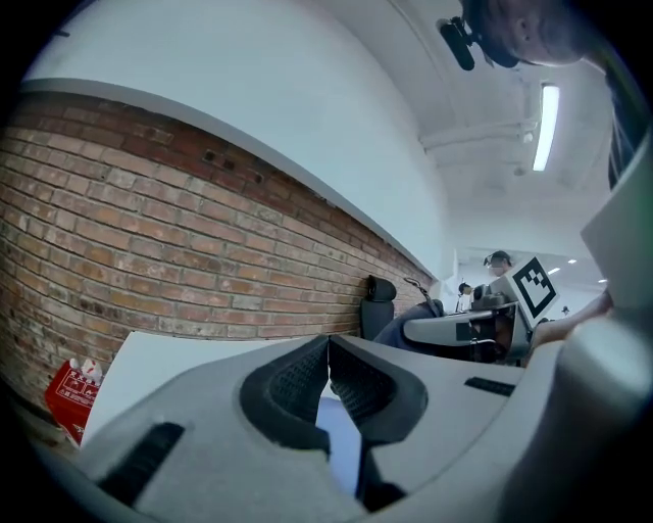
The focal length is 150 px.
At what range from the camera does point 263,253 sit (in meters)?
0.573

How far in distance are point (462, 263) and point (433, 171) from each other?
172.72 inches

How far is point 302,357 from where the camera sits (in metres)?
0.075

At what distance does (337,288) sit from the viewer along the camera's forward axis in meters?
0.863

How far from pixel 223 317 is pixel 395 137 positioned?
154.5 cm

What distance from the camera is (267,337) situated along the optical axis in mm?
604

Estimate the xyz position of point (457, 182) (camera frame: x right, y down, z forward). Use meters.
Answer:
(2.339, -1.386, 2.078)

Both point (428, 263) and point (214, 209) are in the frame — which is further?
point (428, 263)

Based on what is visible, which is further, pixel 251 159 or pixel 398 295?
pixel 398 295

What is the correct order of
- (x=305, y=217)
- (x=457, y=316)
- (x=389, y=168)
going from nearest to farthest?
(x=457, y=316) < (x=305, y=217) < (x=389, y=168)

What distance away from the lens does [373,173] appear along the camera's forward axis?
769 mm

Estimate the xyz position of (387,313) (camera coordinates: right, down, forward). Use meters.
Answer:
(0.449, 0.390, 1.058)

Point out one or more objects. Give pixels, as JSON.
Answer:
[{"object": "brick wall", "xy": [153, 235]}]

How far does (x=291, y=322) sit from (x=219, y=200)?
58.0cm

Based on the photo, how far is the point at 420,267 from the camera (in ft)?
5.559

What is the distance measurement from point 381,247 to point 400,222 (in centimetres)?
23.9

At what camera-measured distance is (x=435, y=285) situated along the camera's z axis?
2509 mm

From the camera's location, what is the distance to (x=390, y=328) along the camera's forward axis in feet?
0.584
